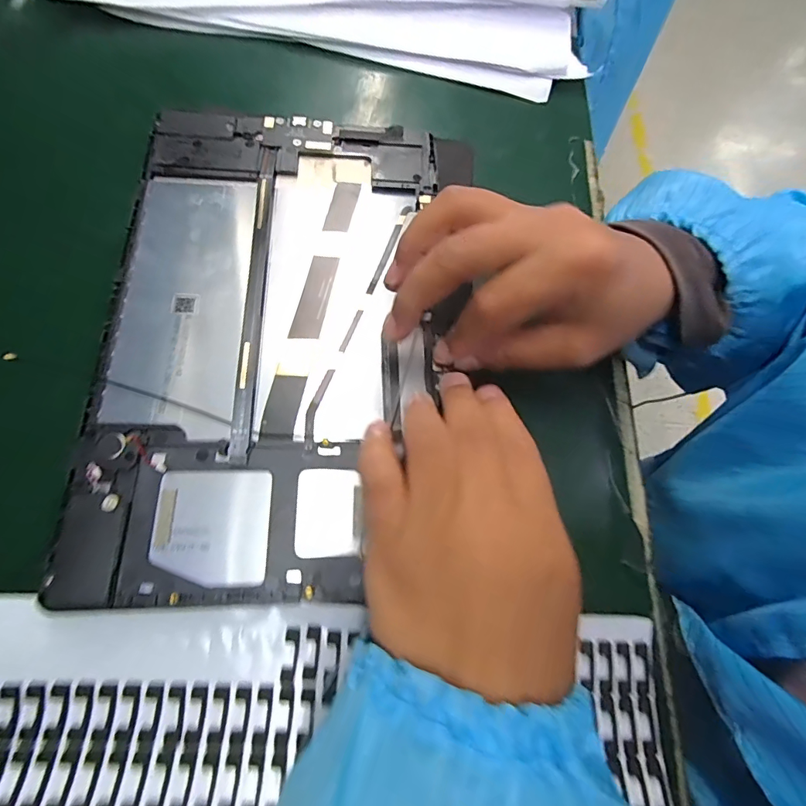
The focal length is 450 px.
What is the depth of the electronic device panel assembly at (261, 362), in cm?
20.1
